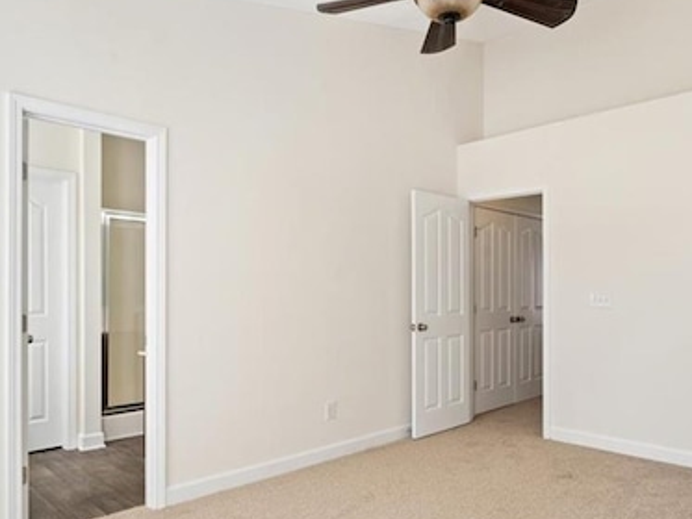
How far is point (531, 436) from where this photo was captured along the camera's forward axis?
4551 mm

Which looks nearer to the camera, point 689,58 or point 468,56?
point 689,58

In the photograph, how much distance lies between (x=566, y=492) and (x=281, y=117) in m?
2.96

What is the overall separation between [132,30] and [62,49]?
404 millimetres

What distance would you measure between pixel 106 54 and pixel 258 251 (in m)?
1.36

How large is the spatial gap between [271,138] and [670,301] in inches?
115

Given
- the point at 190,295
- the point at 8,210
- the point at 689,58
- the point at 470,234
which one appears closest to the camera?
the point at 8,210

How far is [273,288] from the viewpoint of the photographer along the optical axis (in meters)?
3.82

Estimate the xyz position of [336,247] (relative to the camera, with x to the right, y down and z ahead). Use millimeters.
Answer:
(-56, -80, 4206)

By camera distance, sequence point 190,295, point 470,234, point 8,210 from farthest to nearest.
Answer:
point 470,234
point 190,295
point 8,210

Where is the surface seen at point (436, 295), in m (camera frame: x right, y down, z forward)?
(0.76, 0.30, 4.75)

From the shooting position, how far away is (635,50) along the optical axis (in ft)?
14.9

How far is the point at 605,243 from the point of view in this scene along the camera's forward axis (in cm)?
424

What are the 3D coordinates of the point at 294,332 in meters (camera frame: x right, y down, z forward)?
(-0.34, 0.50, 3.92)

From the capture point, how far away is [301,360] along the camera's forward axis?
3.95m

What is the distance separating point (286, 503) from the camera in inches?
129

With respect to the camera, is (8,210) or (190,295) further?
(190,295)

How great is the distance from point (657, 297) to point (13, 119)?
399cm

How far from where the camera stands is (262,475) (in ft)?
12.1

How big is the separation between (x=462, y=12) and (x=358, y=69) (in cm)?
172

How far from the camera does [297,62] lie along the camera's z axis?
4.03 m

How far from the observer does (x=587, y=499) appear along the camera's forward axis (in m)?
3.20

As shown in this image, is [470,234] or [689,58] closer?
[689,58]
